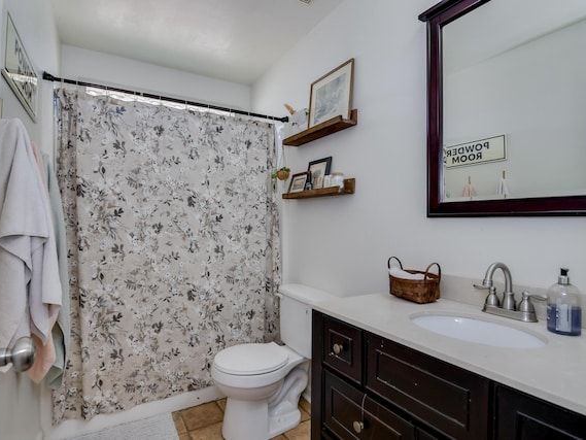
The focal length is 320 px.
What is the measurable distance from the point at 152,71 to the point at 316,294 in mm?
2275

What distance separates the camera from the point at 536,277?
111 centimetres

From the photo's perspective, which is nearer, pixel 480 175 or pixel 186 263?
pixel 480 175

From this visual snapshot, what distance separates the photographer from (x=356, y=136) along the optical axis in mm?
1809

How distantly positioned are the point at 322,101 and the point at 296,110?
38cm

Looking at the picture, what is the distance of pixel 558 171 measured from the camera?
1.06 m

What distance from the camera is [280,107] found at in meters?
2.56

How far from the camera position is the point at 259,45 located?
93.7 inches

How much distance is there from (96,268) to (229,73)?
6.47 ft

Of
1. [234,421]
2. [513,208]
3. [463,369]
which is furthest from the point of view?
[234,421]

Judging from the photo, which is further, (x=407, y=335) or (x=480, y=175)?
(x=480, y=175)

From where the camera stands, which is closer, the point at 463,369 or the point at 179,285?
the point at 463,369

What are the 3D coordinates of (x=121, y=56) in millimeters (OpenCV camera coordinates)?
(-1395, -1325, 2518)

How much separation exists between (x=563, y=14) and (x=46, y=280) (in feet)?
6.23

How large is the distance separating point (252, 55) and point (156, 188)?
4.42 feet

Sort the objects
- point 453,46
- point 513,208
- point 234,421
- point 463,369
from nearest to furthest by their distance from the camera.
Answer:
point 463,369 → point 513,208 → point 453,46 → point 234,421

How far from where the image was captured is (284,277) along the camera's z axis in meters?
2.47

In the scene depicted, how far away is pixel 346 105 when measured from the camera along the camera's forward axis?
183 centimetres

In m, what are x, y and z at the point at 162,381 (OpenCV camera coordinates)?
(-0.84, 1.03, 2.00)

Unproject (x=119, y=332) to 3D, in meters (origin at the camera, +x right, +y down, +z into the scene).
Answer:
(-1.04, 0.67, 1.87)

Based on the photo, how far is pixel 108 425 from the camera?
1850 millimetres

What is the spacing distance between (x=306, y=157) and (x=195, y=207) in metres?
0.84

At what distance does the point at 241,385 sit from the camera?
1.61 meters
